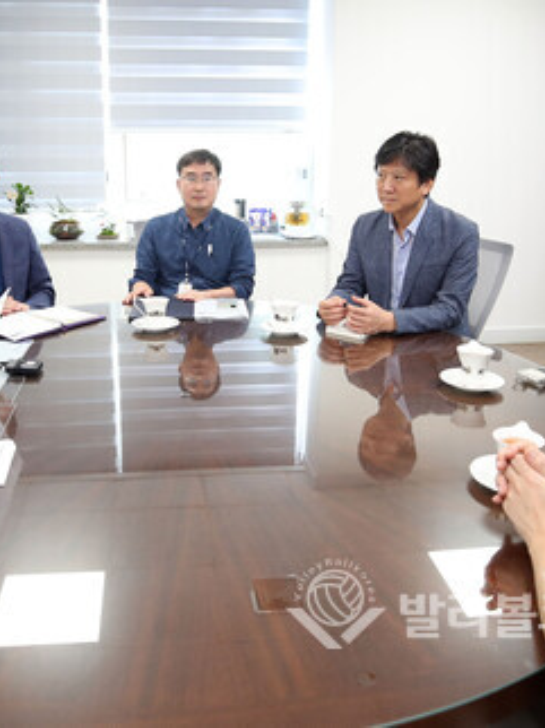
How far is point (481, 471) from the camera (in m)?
1.180
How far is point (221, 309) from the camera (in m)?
2.520
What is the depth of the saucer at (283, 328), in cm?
219.7
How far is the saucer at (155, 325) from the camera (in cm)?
230.3
